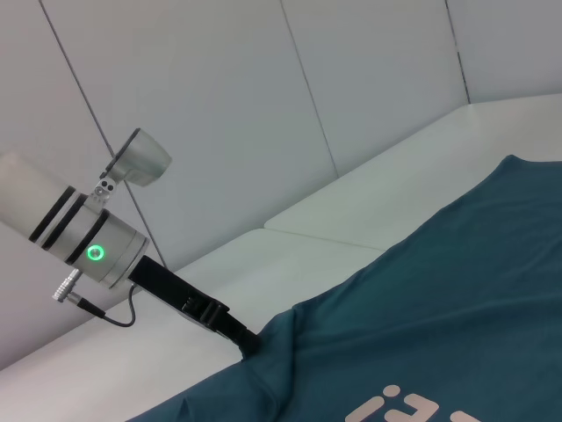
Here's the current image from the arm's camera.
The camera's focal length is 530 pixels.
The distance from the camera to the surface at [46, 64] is 80 cm.
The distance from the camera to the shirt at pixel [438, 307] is 52 cm.
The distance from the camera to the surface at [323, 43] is 103 cm.
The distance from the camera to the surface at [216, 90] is 93 cm.
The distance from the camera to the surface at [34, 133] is 80 cm.
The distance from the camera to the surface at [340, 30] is 105 cm.
